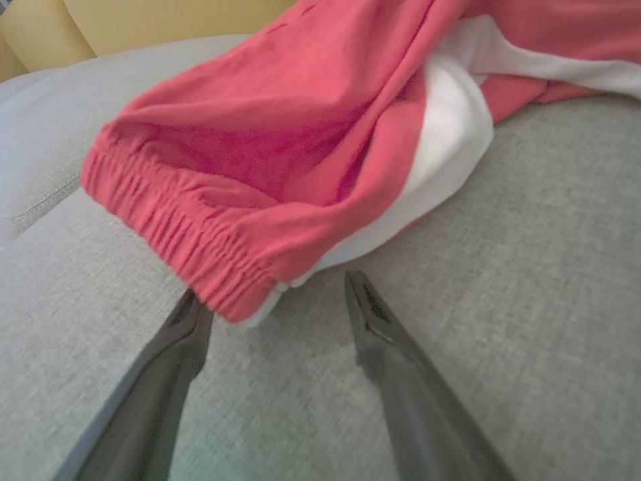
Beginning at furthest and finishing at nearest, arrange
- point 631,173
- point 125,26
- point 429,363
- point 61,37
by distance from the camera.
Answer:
point 61,37, point 125,26, point 631,173, point 429,363

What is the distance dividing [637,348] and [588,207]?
0.162 feet

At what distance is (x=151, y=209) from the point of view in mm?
85

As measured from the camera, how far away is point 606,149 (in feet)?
0.44

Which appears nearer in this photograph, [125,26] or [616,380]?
[616,380]

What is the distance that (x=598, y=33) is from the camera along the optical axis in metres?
0.14

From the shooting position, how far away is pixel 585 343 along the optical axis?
8.9cm

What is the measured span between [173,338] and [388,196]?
68 mm

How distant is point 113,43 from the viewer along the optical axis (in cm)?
104.3

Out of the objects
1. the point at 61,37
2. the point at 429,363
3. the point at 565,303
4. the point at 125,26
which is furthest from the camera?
the point at 61,37

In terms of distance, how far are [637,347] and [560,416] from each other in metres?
0.03

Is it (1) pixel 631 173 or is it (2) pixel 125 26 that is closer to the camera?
(1) pixel 631 173

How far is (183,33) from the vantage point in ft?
2.60

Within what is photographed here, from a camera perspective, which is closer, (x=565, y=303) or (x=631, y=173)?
(x=565, y=303)

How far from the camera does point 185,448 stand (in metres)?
0.08

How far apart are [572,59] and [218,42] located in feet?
2.05

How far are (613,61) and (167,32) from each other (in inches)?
38.96

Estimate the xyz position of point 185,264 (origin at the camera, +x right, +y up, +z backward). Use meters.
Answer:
(-0.035, -0.006, -0.082)

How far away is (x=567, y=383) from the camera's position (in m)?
0.08

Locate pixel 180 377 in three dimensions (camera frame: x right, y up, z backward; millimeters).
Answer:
(-32, -31, -70)

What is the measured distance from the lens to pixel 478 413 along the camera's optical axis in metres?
0.08

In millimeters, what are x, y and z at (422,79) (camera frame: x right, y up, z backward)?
(35, 56, -122)
